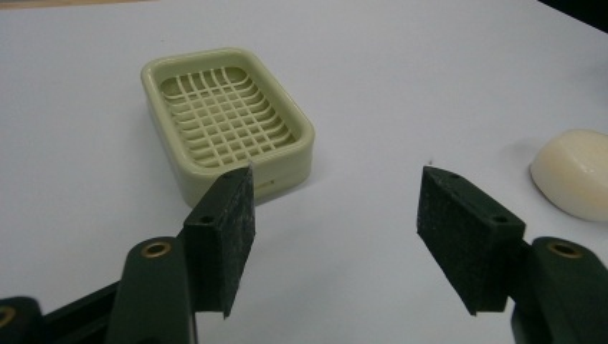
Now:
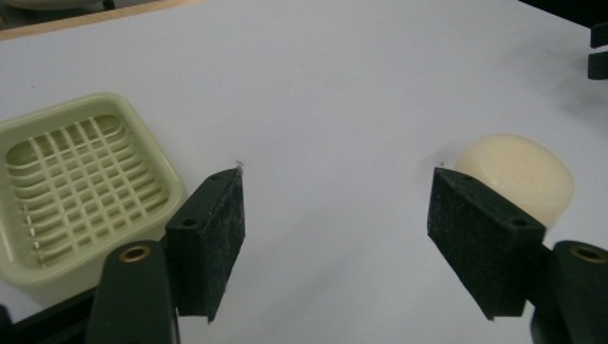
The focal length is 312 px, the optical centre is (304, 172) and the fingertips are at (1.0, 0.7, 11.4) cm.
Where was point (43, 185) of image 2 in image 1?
[189, 113]
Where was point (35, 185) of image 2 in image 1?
[183, 112]
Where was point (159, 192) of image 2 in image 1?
[286, 133]
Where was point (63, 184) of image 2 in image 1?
[205, 115]
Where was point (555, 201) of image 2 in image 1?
out of view
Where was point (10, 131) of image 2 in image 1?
[165, 67]
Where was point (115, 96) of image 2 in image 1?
[247, 52]
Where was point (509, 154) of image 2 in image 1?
[597, 147]
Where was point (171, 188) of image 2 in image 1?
[301, 129]
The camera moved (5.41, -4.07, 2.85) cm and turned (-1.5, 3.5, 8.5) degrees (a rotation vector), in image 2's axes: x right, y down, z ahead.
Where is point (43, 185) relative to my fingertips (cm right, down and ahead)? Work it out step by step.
Same point in image 1: (189, 113)
Lens distortion: small
Corrected for the turn = (189, 113) rotated by (1.5, -3.5, -8.5) degrees = (158, 123)
Shift in x = 158 - 43 = 115 px
Pixels from centre = 158 - 304 = -146 px
Depth = (focal length × move right - pixels from centre × move ahead) / shift = (312 × 5.41 - (-146) × 2.85) / 115 = (1687.92 - (-416.1)) / 115 = 2104.02 / 115 = 18.3 cm
Right of the camera ≈ -15.5 cm
Down from the camera ≈ 0.8 cm
Offset = (right, down, depth) - fingertips = (-15.5, 0.8, 18.3) - (1.0, 0.7, 11.4) = (-16.5, 0.1, 6.9) cm
Between the fingers? no
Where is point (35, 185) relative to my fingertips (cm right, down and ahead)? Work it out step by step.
Same point in image 1: (183, 112)
Lens distortion: small
Corrected for the turn = (183, 112) rotated by (1.5, -3.5, -8.5) degrees = (151, 122)
Shift in x = 151 - 35 = 116 px
Pixels from centre = 151 - 304 = -153 px
Depth = (focal length × move right - pixels from centre × move ahead) / shift = (312 × 5.41 - (-153) × 2.85) / 116 = (1687.92 - (-436.05)) / 116 = 2123.97 / 116 = 18.3 cm
Right of the camera = (x - centre x) × depth / focal length = (35 - 304) × 18.3 / 312 = -15.8 cm
Down from the camera = (y - centre y) × depth / focal length = (185 - 172) × 18.3 / 312 = 0.8 cm
Offset = (right, down, depth) - fingertips = (-15.8, 0.8, 18.3) - (1.0, 0.7, 11.4) = (-16.8, 0.1, 6.9) cm
Between the fingers? no
